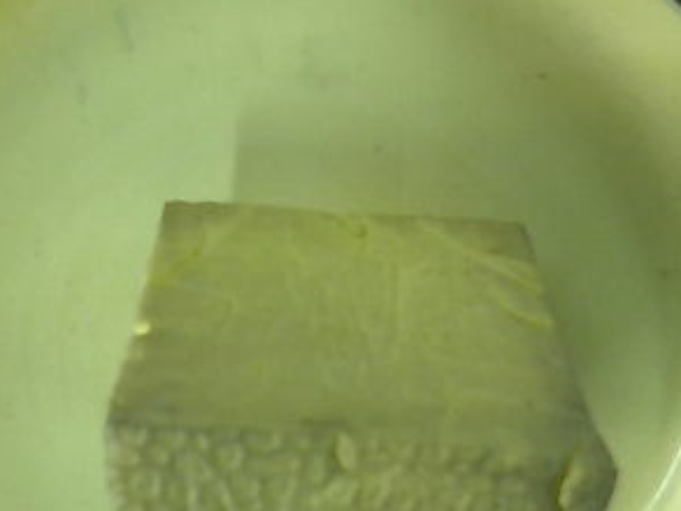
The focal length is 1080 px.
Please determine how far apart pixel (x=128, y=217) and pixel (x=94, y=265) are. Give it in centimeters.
1.2 centimeters
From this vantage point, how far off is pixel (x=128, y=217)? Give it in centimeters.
19.6 centimeters
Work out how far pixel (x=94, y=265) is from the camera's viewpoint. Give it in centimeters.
19.9 centimeters
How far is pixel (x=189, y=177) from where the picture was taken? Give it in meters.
0.194 meters
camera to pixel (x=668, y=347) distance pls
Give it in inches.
8.3 inches
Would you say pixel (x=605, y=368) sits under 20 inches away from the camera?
Yes
